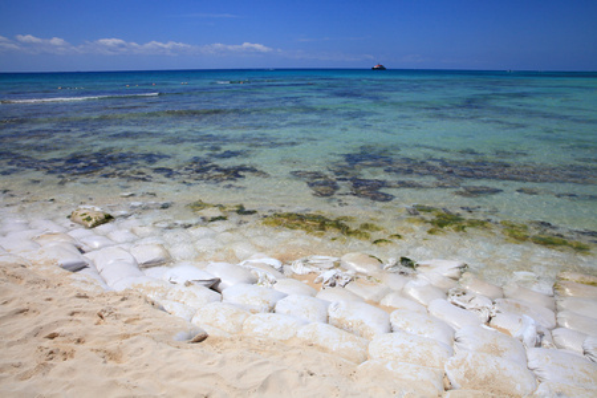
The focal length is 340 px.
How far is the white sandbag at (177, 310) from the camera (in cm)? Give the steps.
Opposite edges: (159, 301), (193, 316)
True size ≈ 35.3 cm
Apparent size = √((193 − 159)² + (316 − 301)²) = 37 px
Depth = focal length × true size ÷ apparent size = 340 × 35.3 ÷ 37 = 324.4 cm
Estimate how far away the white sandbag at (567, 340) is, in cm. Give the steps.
Opposite edges: (551, 335), (584, 343)
True size ≈ 31.1 cm
Apparent size = √((584 − 551)² + (343 − 335)²) = 34 px
Depth = focal length × true size ÷ apparent size = 340 × 31.1 ÷ 34 = 311.0 cm
